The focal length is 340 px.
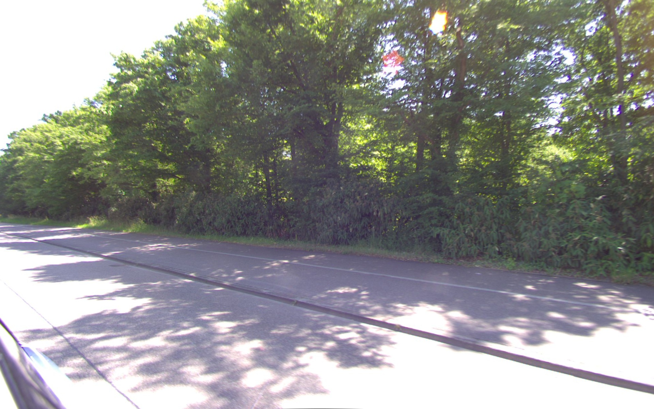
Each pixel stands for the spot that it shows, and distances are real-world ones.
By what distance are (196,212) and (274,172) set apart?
4.69m

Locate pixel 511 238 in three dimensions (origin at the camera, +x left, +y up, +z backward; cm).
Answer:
(-480, -85, -861)

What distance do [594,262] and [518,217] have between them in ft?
8.38

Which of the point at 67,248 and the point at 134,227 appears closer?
the point at 67,248

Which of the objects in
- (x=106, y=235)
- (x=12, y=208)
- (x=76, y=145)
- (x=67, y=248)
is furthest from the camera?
(x=12, y=208)

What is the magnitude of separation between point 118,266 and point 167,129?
1475cm

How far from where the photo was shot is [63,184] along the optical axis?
107 feet

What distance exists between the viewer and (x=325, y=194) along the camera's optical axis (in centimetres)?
1280

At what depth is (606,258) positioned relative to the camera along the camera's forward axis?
680 cm

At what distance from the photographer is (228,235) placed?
16.3m

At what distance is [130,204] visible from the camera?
27.7m

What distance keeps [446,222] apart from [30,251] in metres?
15.8

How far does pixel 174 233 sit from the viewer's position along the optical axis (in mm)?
18705

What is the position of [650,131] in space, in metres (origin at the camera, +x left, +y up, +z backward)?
(-7.13, 1.52, -7.38)

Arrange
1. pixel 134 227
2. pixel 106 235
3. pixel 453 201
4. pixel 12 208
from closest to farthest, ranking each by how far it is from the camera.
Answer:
pixel 453 201 < pixel 106 235 < pixel 134 227 < pixel 12 208

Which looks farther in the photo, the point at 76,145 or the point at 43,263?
the point at 76,145

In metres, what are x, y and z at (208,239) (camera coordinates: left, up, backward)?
(5.33, -1.66, -15.98)

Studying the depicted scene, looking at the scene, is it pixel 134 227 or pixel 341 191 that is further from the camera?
pixel 134 227

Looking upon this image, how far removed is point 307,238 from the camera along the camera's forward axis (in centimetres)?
1450

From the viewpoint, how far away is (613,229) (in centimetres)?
700

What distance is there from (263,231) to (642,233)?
535 inches

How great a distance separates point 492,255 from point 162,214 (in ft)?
66.5

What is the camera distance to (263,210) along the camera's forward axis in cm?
1696
